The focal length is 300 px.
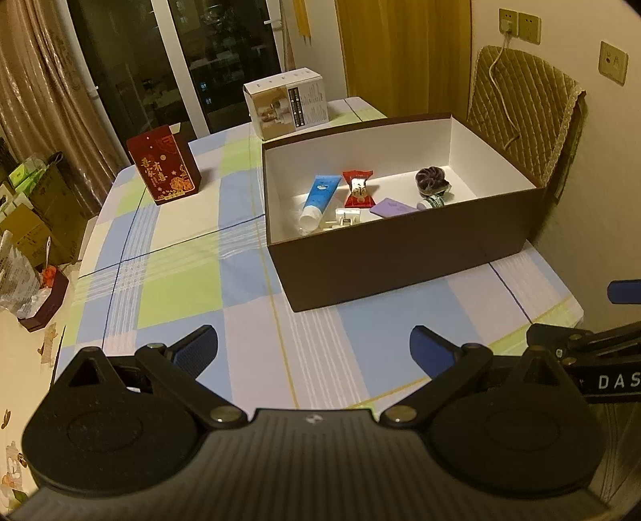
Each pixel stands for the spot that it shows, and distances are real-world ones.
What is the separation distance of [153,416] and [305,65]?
1.444 meters

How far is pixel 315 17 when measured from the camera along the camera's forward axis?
0.796 metres

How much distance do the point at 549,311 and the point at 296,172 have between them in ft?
1.452

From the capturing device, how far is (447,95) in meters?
0.903

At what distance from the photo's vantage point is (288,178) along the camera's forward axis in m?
0.498

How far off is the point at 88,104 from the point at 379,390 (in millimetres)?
1936

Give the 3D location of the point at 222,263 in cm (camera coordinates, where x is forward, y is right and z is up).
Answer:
(44.5, -14.4, -0.8)

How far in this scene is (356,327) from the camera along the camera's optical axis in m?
0.342

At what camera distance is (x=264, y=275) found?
418 mm

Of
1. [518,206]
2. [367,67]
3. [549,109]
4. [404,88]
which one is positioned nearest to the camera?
[518,206]

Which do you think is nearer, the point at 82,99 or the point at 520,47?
the point at 520,47

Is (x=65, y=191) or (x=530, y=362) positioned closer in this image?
(x=530, y=362)

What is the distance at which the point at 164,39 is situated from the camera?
118.9 centimetres

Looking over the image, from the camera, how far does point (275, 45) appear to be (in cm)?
143.5

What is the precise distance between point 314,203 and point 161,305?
27.5 cm

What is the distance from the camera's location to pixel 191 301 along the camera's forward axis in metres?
0.405

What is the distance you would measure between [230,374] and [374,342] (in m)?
0.171

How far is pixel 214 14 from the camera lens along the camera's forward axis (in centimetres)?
121.8

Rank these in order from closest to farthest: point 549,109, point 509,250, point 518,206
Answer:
point 518,206 → point 509,250 → point 549,109

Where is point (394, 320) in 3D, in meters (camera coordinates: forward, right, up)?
(0.339, 0.091, -0.072)

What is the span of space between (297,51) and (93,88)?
1.268m

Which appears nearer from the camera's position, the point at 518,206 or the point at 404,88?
the point at 518,206

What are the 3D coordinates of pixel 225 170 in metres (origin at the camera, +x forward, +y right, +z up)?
(0.638, -0.205, 0.199)
